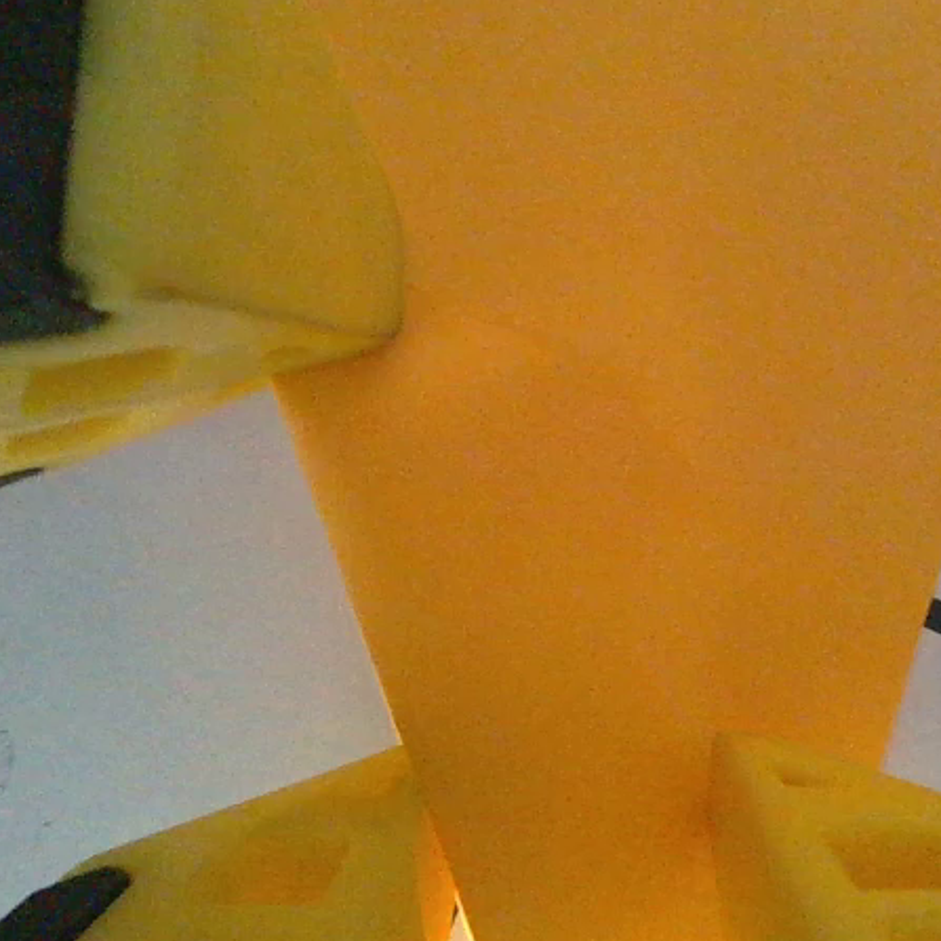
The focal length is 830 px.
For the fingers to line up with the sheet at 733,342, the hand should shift 2 centimetres to the right.
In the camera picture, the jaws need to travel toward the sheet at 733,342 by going up.
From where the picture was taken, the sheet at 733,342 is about 11 centimetres away.
